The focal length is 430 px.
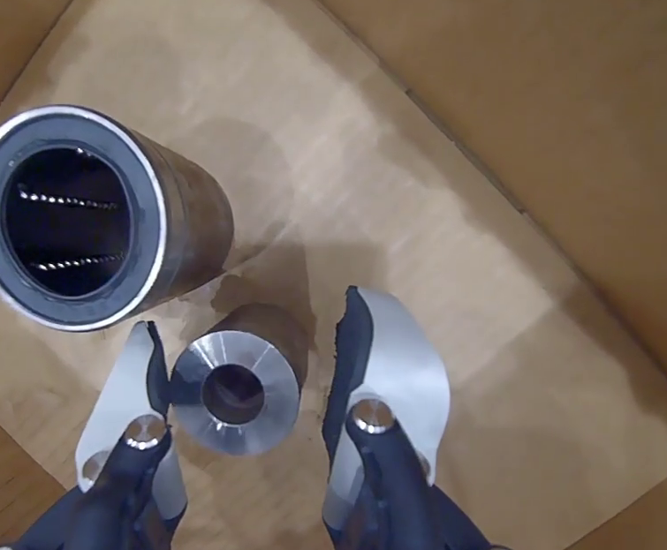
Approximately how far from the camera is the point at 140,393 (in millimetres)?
87

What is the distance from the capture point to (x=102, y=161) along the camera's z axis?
94mm

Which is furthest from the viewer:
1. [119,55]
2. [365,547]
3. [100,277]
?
[119,55]

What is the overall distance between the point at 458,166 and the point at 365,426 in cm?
10.6

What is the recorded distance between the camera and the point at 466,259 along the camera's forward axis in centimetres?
15.8

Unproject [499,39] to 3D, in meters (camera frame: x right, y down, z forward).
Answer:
(0.034, -0.049, 0.097)

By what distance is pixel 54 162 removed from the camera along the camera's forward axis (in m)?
0.093

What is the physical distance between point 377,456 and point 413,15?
107 mm

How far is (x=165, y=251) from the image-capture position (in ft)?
0.297

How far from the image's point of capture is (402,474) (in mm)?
75

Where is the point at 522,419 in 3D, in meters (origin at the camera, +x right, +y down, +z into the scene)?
(0.071, 0.055, 0.162)

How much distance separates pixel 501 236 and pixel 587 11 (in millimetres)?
90

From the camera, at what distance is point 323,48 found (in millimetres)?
152

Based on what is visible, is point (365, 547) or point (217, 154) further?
point (217, 154)

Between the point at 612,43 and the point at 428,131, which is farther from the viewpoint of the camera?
the point at 428,131

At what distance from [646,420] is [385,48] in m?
0.162

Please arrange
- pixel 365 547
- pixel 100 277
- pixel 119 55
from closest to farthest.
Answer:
1. pixel 365 547
2. pixel 100 277
3. pixel 119 55

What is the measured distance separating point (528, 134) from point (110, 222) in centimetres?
12.5

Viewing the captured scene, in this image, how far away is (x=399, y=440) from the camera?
0.082 metres

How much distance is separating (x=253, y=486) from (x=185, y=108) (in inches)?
5.98

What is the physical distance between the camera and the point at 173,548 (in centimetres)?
16.5

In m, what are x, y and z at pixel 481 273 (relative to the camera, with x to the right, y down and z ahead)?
(0.051, 0.000, 0.158)

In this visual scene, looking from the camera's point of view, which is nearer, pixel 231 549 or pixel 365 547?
pixel 365 547
